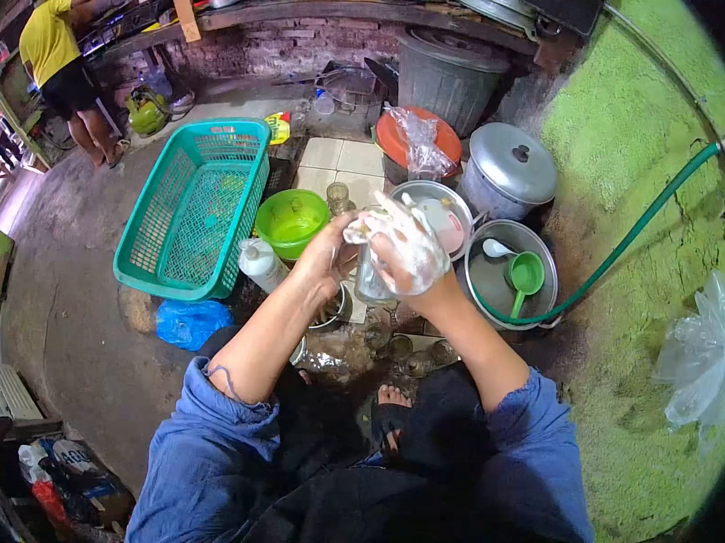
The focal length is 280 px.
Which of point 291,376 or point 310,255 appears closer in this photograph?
point 310,255

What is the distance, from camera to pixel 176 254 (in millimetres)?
810

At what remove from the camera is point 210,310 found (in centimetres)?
74.6

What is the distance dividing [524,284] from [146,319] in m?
1.301

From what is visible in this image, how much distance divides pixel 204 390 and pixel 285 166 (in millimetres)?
902

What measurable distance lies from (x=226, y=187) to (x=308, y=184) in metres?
0.334

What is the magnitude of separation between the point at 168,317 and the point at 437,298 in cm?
80.3

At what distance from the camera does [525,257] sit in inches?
32.52

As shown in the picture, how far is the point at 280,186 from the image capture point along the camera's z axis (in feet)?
3.155

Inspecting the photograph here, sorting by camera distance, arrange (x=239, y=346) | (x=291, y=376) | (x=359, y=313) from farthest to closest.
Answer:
(x=359, y=313) > (x=291, y=376) > (x=239, y=346)

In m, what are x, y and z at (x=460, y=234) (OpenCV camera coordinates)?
(0.328, -0.123, 0.888)

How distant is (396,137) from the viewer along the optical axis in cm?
85.0

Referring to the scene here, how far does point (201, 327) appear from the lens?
28.69 inches

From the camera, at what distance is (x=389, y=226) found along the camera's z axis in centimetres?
30.0

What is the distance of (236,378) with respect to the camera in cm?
27.6

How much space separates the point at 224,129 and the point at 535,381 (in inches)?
43.24

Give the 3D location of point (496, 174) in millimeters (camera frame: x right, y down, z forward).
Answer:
(386, -273, 700)

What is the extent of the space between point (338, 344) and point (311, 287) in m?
0.610

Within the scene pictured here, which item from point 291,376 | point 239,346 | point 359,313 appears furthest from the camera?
point 359,313

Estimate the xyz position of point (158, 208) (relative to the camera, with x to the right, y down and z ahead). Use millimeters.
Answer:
(-703, -217, 759)

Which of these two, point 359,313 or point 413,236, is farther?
point 359,313

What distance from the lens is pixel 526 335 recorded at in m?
0.833
